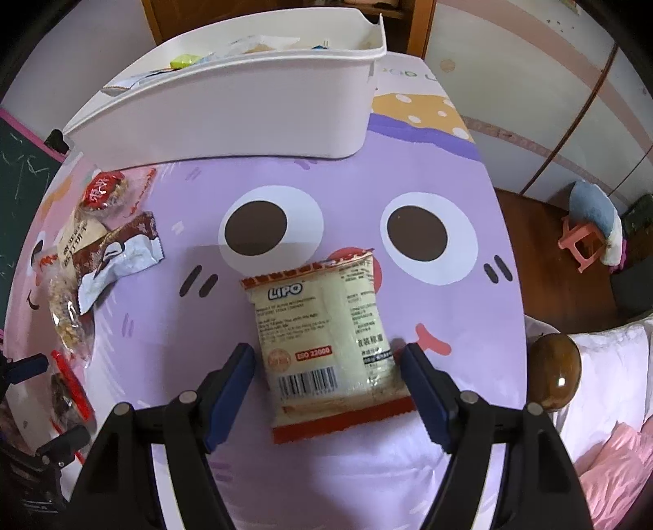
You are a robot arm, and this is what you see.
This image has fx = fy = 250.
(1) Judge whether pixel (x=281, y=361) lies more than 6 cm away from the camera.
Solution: Yes
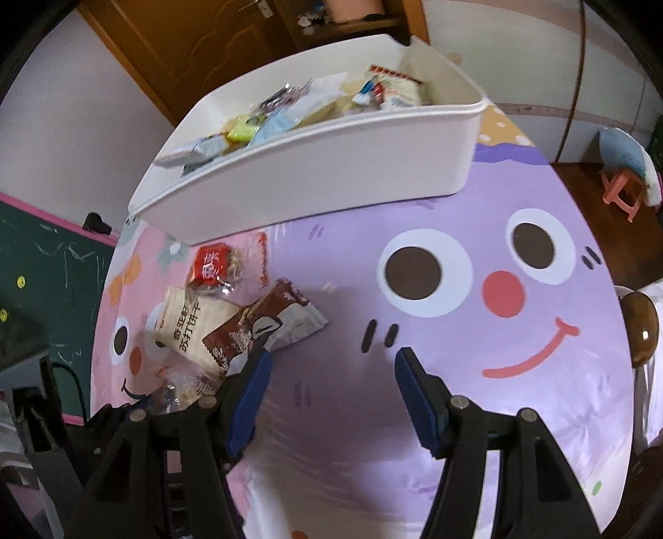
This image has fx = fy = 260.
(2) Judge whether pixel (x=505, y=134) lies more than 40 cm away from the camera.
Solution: No
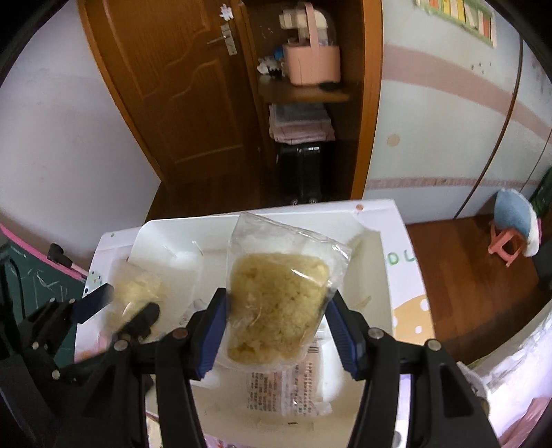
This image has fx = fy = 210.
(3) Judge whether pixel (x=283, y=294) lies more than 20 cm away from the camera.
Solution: No
